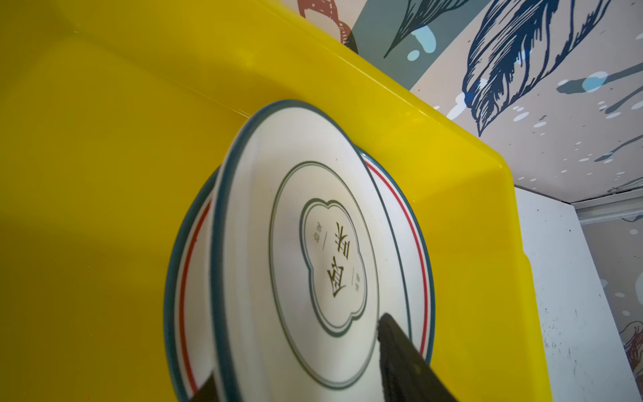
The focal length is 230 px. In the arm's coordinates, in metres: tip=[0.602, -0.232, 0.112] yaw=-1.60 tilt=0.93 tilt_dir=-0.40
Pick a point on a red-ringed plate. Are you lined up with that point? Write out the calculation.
Red-ringed plate: pixel (414, 244)
Spot straight below the gripper: (266, 311)
Offset right in the image ≈ 0.112 m
Offset up in the image ≈ 0.048 m
Image right, in the arm's axes = (cos(yaw), sin(yaw)) = (cos(-1.60), sin(-1.60)) = (-0.029, -1.000)
Image up, in the arm's axes = (-sin(yaw), cos(yaw)) = (1.000, -0.029)
Move = offset right · image right + offset up · image up = 0.112 · (-0.029, -1.000) + 0.048 · (1.000, -0.029) = (0.045, -0.113) m
Goal = tip + move = (0.602, -0.232) + (0.045, -0.113) = (0.647, -0.345) m
Length of the move = √(0.045² + (-0.113)²) = 0.122 m
Lined up (within 0.02 m)? 0.122 ≥ 0.02, so no
